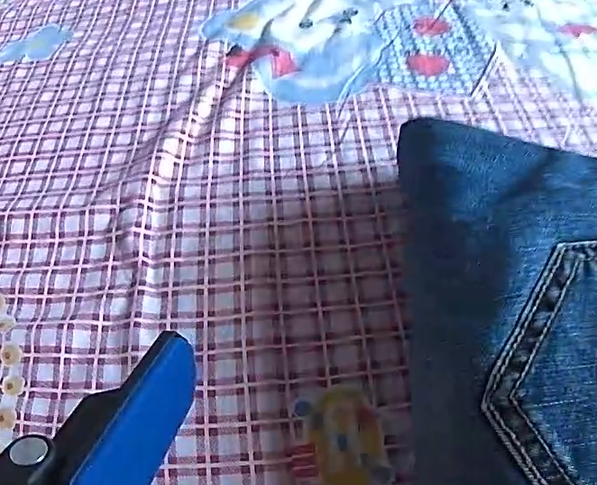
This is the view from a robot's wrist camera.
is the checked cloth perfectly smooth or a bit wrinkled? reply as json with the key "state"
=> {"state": "wrinkled"}
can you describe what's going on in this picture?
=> a blue gripper finger reaches in from the lower left over a slightly wrinkled checked cloth with cartoon-like prints on it. a piece of dark blue denim with a stitched pocket lies on the right, and a bit of something beaded shows at the left edge.
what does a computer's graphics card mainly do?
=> renders images for the display
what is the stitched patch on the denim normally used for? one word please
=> storage
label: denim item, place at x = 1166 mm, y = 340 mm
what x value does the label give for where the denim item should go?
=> 1166 mm
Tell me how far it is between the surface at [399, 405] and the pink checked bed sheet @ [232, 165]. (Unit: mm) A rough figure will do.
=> 146
